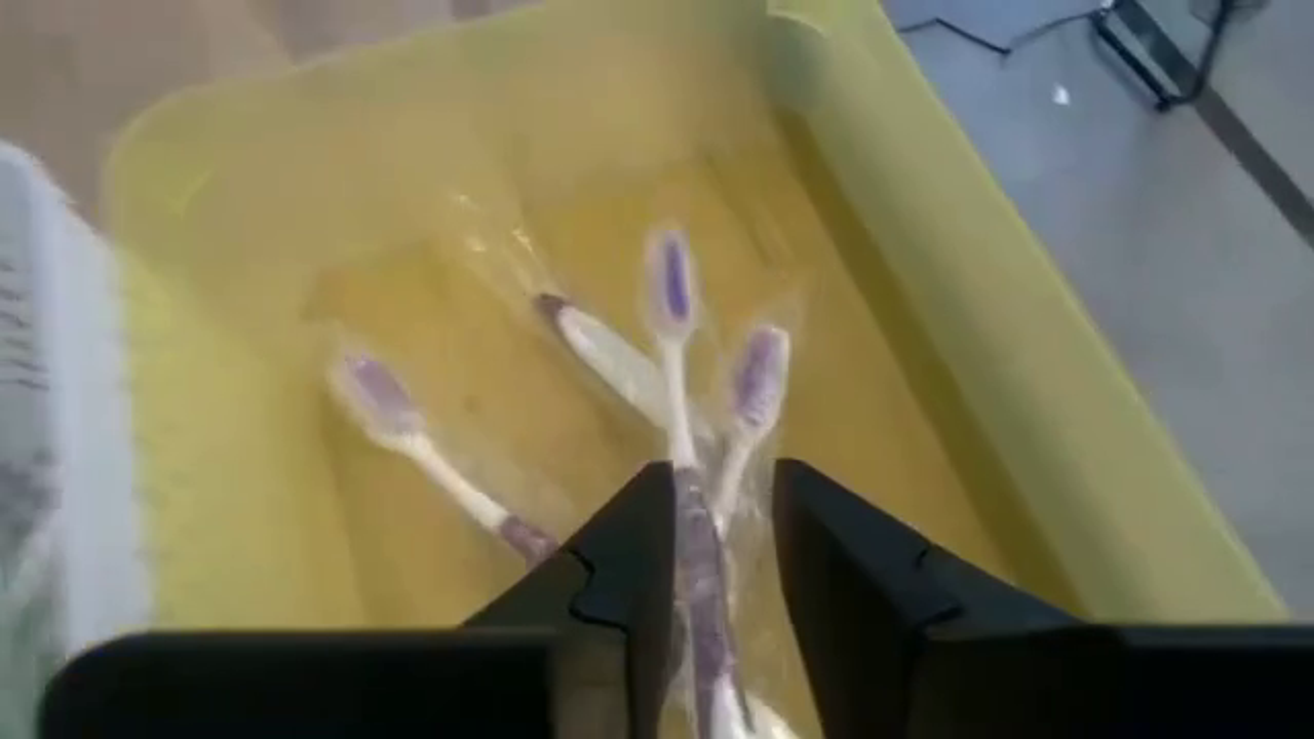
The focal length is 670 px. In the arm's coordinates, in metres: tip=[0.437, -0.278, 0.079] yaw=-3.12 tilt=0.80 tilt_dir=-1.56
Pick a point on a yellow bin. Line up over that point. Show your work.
Yellow bin: at (362, 193)
Where the gripper would land: (714, 537)
Gap right in the picture ≈ -0.107 m
Gap up in the picture ≈ 0.106 m
Picture right, in the arm's axes = (cos(yaw), sin(yaw)) = (cos(-3.12), sin(-3.12)) = (-1.000, -0.022)
Picture up, in the arm's axes = (-sin(yaw), cos(yaw)) = (0.022, -1.000)
Move = gap right × picture right + gap up × picture up = -0.107 × (-1.000, -0.022) + 0.106 × (0.022, -1.000) = (0.109, -0.104) m
Goal = tip + move = (0.437, -0.278) + (0.109, -0.104) = (0.546, -0.382) m
Distance to move = √(0.109² + (-0.104)²) = 0.151 m
Lined up to begin with (within 0.02 m)? 0.151 ≥ 0.02, so no
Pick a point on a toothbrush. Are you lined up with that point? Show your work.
Toothbrush: at (372, 393)
Where the gripper would land: (714, 537)
Gap right in the picture ≈ -0.094 m
Gap up in the picture ≈ 0.042 m
Picture right, in the arm's axes = (cos(yaw), sin(yaw)) = (cos(-3.12), sin(-3.12)) = (-1.000, -0.022)
Picture up, in the arm's axes = (-sin(yaw), cos(yaw)) = (0.022, -1.000)
Move = gap right × picture right + gap up × picture up = -0.094 × (-1.000, -0.022) + 0.042 × (0.022, -1.000) = (0.095, -0.040) m
Goal = tip + move = (0.437, -0.278) + (0.095, -0.040) = (0.532, -0.318) m
Distance to move = √(0.095² + (-0.040)²) = 0.103 m
Lined up (within 0.02 m)? 0.103 ≥ 0.02, so no
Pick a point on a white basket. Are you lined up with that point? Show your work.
White basket: at (74, 598)
Where the gripper would land: (714, 537)
Gap right in the picture ≈ -0.095 m
Gap up in the picture ≈ -0.020 m
Picture right, in the arm's axes = (cos(yaw), sin(yaw)) = (cos(-3.12), sin(-3.12)) = (-1.000, -0.022)
Picture up, in the arm's axes = (-sin(yaw), cos(yaw)) = (0.022, -1.000)
Move = gap right × picture right + gap up × picture up = -0.095 × (-1.000, -0.022) + (-0.020) × (0.022, -1.000) = (0.095, 0.022) m
Goal = tip + move = (0.437, -0.278) + (0.095, 0.022) = (0.532, -0.256) m
Distance to move = √(0.095² + 0.022²) = 0.098 m
Lined up (within 0.02 m)? 0.098 ≥ 0.02, so no
